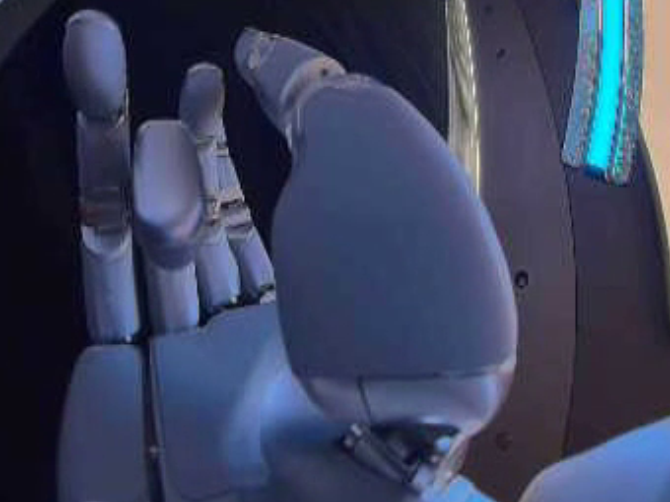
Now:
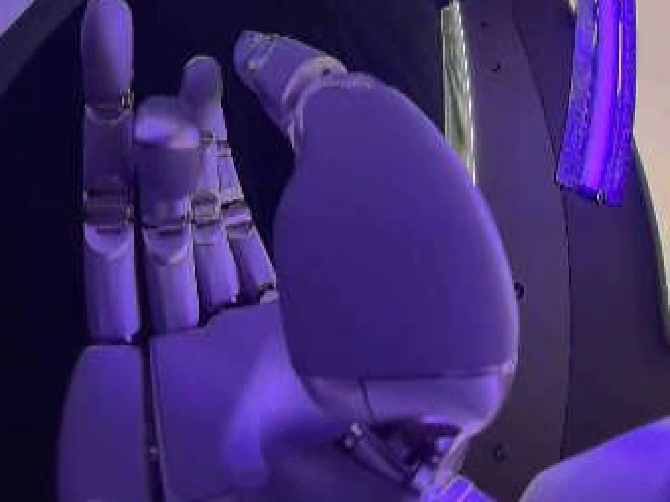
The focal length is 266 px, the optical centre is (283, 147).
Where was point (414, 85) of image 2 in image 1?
[418, 71]
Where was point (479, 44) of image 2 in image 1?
[483, 29]
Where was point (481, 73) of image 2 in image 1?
[485, 58]
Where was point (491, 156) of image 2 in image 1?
[496, 142]
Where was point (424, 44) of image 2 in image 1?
[427, 29]
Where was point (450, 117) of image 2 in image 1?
[454, 101]
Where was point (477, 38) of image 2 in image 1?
[481, 23]
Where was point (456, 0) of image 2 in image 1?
out of view
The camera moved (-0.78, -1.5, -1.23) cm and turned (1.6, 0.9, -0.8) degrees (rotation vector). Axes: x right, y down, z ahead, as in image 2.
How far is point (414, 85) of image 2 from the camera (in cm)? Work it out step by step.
Match in image 1: (418, 71)
Lens distortion: too large to triangulate
Depth by eye ~ 143.6 cm
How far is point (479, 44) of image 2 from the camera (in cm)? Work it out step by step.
Match in image 1: (483, 29)
Lens distortion: too large to triangulate
Depth by eye ~ 170.8 cm
